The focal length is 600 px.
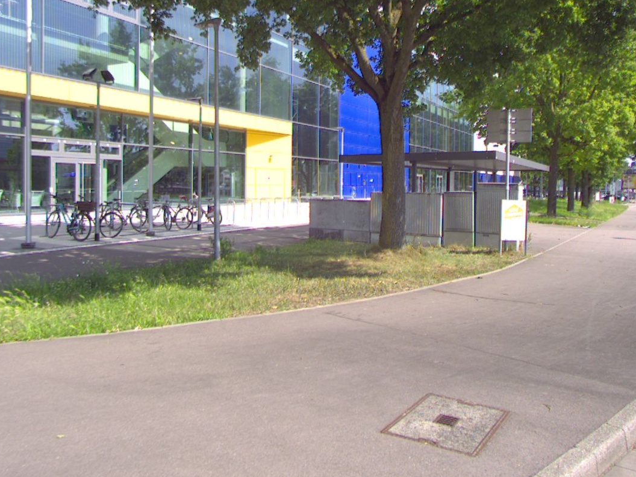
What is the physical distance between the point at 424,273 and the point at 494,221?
6.03 m

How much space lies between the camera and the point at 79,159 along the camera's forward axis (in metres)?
24.6

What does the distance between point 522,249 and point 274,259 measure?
6.46m

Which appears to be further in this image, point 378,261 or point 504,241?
point 504,241

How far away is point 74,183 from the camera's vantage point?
24.5 m

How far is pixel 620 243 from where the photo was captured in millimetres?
18334

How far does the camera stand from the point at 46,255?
12192 mm

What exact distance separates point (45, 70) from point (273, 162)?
58.5ft

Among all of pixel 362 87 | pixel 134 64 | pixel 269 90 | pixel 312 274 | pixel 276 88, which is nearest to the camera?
pixel 312 274

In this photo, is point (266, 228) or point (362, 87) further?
point (266, 228)

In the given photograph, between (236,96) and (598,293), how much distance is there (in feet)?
162

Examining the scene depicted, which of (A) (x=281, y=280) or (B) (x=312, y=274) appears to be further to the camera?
(B) (x=312, y=274)

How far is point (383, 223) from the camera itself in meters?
12.0

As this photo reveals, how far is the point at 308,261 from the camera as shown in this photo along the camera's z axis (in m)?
11.2

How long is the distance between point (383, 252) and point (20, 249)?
317 inches

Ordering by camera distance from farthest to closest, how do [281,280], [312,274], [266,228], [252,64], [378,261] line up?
[266,228] → [252,64] → [378,261] → [312,274] → [281,280]

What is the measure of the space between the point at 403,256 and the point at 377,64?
137 inches

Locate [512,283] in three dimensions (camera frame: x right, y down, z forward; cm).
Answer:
(281, 62, 895)

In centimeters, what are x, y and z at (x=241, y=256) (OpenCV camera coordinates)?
(-153, 35, 1190)

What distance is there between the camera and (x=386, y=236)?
11.9m

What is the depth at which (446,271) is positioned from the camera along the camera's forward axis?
10.3 m

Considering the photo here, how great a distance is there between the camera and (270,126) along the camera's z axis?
36184 millimetres

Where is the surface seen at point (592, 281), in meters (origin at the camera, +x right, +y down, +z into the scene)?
(4.33, 0.64, 9.81)
